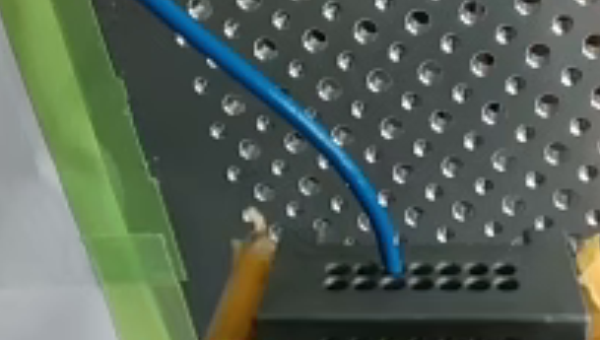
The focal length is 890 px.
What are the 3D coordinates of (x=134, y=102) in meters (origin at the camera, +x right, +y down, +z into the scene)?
(-0.065, -0.027, 0.365)

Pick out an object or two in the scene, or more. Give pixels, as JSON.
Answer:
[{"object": "blue cable", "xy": [158, 10]}]

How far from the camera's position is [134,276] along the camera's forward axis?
1.347 feet

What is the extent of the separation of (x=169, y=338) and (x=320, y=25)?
0.579 feet

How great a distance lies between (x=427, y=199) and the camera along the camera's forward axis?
13.82 inches

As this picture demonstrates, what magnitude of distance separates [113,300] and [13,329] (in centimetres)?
6.6

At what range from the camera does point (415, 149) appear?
343 mm

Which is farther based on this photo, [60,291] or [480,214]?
[60,291]

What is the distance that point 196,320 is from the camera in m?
0.41

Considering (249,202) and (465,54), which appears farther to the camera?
(249,202)

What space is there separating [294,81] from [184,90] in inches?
1.78

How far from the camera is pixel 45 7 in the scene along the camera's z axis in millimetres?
354

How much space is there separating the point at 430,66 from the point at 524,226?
0.249 feet

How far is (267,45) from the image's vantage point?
341mm

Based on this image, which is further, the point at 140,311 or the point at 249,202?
the point at 140,311

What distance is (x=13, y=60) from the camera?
37.4 centimetres

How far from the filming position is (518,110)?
322mm

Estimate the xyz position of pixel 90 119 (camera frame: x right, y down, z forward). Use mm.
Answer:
(-85, -21, 375)
